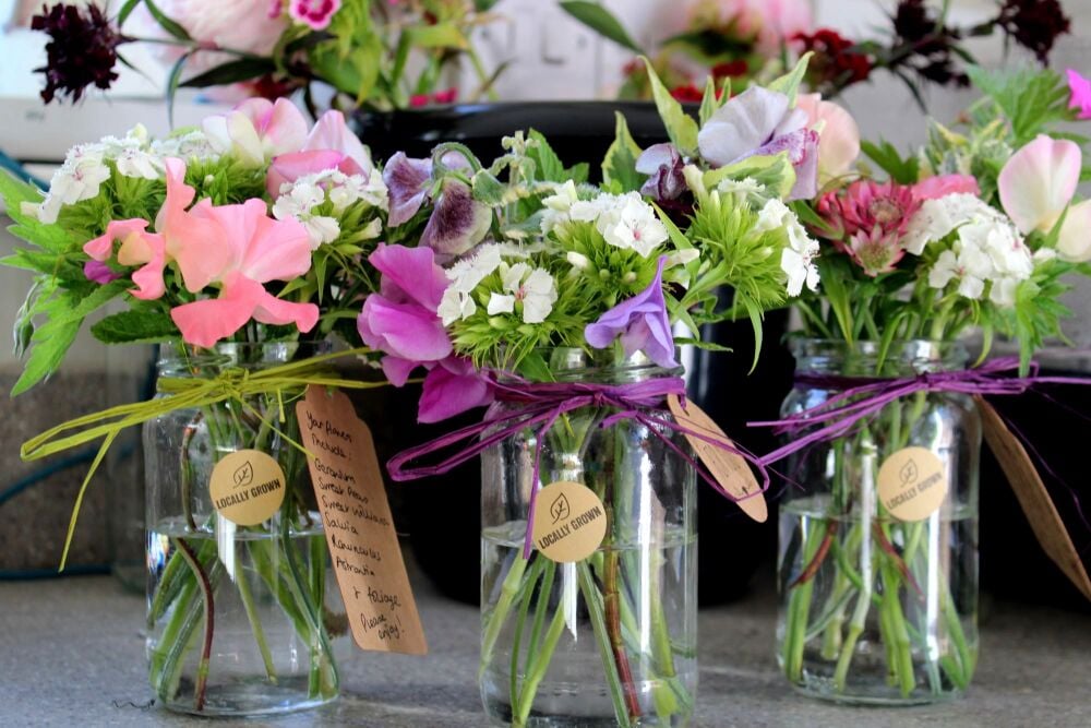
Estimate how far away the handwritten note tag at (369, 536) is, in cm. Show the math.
Edge pixels: (321, 386), (393, 652)
Real size ~ 9.5 cm
Size in the image = sqrt((393 - 321)**2 + (652 - 386)**2) = 276 px
Focal length ~ 4080 px
Depth = focal length * real size / size in the image = 4080 * 9.5 / 276 = 140.4 cm
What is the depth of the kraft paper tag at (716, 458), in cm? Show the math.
Edge pixels: (673, 394), (766, 520)
Real size ~ 5.3 cm
Size in the image = sqrt((766 - 673)**2 + (520 - 394)**2) = 157 px
Depth = focal length * real size / size in the image = 4080 * 5.3 / 157 = 137.7 cm
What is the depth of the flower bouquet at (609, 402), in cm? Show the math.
Edge pixels: (650, 66), (650, 727)
Real size ~ 22.3 cm
Size in the image = 727 - 66 = 661 px
Depth = focal length * real size / size in the image = 4080 * 22.3 / 661 = 137.6 cm
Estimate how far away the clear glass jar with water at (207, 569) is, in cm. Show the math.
Edge pixels: (242, 342), (247, 716)
Real size ~ 13.0 cm
Size in the image = sqrt((247 - 242)**2 + (716 - 342)**2) = 374 px
Depth = focal length * real size / size in the image = 4080 * 13.0 / 374 = 141.8 cm
